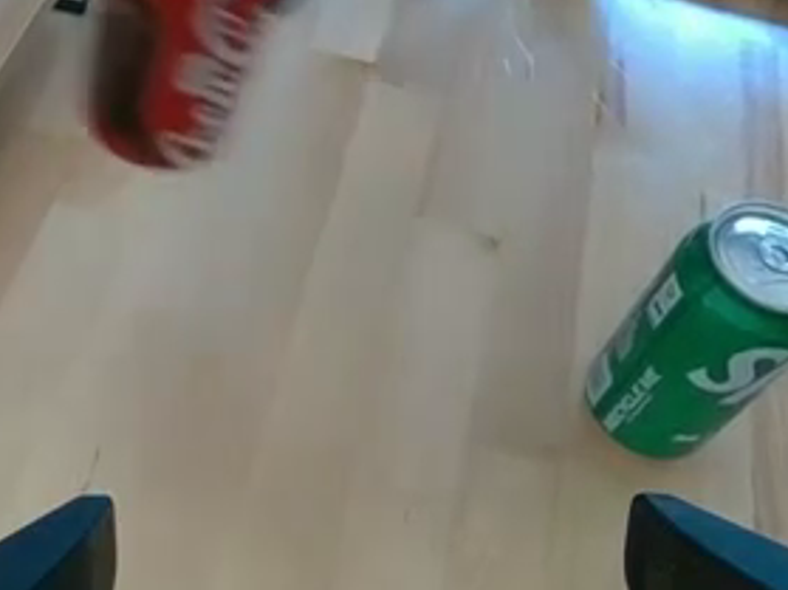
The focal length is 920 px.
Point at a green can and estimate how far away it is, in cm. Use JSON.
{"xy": [735, 309], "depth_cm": 34.6}
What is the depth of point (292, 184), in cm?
51.0
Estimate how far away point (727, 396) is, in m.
0.38
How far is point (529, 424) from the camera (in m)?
0.45
